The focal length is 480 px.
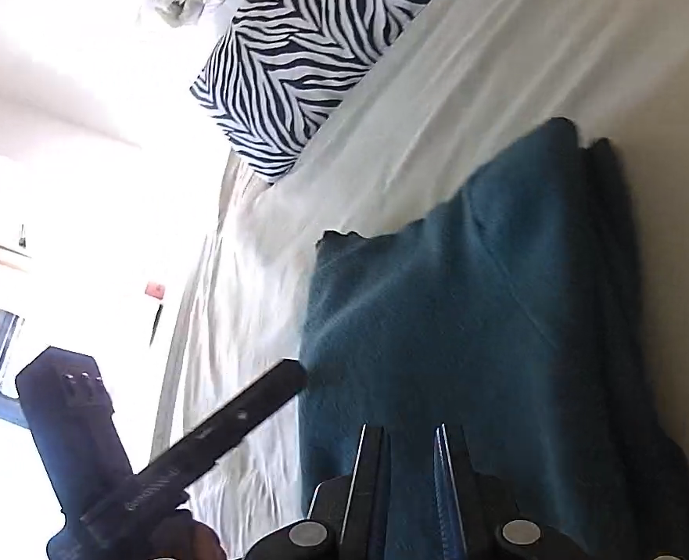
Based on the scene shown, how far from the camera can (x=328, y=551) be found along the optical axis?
0.07m

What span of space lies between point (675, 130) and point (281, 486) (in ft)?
1.38

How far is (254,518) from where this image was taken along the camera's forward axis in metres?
0.45

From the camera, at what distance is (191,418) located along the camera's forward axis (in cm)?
77.0

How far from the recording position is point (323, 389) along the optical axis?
0.31m

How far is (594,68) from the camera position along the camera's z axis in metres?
0.24

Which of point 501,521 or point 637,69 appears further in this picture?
point 637,69

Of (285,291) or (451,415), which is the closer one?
(451,415)

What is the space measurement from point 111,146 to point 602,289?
99.90 inches

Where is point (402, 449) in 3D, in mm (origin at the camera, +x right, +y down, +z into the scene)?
(29, 87, 238)

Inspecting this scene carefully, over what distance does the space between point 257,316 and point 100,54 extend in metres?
1.93

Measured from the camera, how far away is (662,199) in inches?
7.06

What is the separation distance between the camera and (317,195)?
23.92 inches

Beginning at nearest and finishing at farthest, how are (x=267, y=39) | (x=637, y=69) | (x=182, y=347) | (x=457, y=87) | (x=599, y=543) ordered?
1. (x=599, y=543)
2. (x=637, y=69)
3. (x=457, y=87)
4. (x=267, y=39)
5. (x=182, y=347)

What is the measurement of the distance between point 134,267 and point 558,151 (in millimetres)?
2719

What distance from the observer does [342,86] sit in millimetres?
693

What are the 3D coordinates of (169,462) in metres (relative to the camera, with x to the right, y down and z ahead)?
(-0.106, 0.105, 0.258)

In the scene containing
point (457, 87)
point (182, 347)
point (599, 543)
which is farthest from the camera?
point (182, 347)

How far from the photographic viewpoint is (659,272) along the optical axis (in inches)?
6.73

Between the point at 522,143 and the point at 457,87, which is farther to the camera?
the point at 457,87

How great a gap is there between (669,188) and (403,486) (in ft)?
0.64

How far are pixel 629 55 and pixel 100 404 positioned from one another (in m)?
0.38

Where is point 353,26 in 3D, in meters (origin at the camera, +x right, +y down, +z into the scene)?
(0.003, -0.364, 0.628)
